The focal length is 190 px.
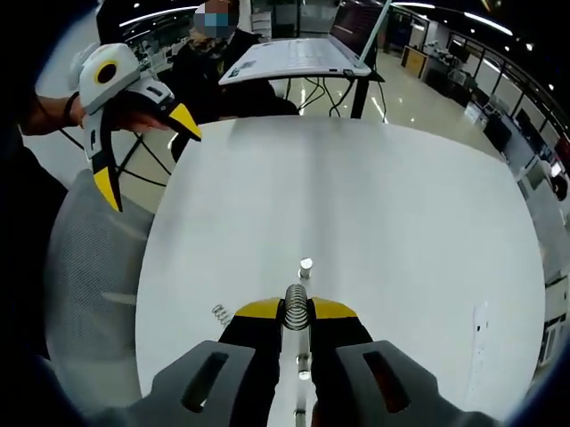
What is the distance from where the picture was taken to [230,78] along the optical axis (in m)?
0.246

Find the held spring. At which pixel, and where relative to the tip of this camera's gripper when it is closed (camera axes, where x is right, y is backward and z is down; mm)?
[294,307], offset (-3, 20, -7)

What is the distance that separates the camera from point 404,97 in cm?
207.5

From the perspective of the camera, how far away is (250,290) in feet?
0.717

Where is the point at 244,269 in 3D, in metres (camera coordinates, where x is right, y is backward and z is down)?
(-0.062, -0.232, 0.067)

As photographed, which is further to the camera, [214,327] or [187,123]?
[214,327]

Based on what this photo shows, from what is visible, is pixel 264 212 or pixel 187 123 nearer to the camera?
pixel 187 123

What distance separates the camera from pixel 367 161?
1.049ft

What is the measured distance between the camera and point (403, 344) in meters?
0.174

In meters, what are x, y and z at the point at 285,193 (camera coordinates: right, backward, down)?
(-0.010, -0.286, -0.037)

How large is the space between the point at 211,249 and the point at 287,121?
30.9 centimetres

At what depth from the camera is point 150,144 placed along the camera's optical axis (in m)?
1.608

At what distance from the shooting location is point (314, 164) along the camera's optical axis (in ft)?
1.032

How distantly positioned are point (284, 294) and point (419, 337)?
0.203 metres

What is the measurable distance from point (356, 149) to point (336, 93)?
6.907ft

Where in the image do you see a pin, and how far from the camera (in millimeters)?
(305, 264), 177 millimeters

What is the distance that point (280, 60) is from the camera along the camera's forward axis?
269 millimetres

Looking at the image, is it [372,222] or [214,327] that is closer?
[214,327]

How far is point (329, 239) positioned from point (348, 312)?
0.550 ft
